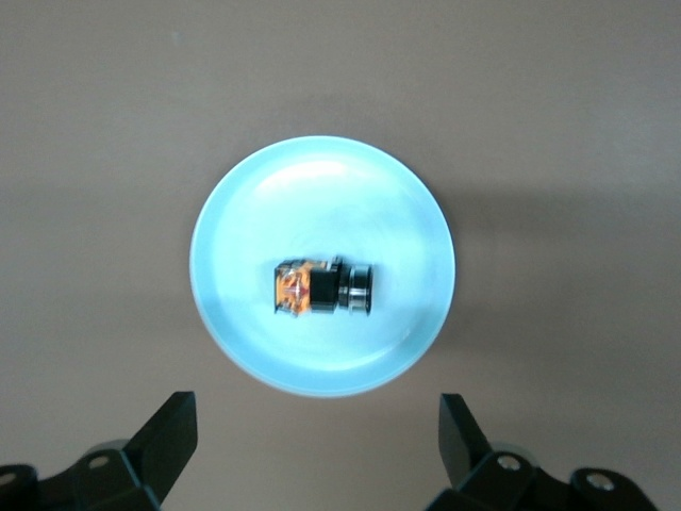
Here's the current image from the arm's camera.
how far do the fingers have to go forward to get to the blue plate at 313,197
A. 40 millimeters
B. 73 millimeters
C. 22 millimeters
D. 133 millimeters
D

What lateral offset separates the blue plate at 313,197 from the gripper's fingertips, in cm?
1.1 centimeters left

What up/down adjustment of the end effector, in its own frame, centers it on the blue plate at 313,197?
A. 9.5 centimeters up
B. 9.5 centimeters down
A

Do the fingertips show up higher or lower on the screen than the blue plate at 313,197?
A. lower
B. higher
A

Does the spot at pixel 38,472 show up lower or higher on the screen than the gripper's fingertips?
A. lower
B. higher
A

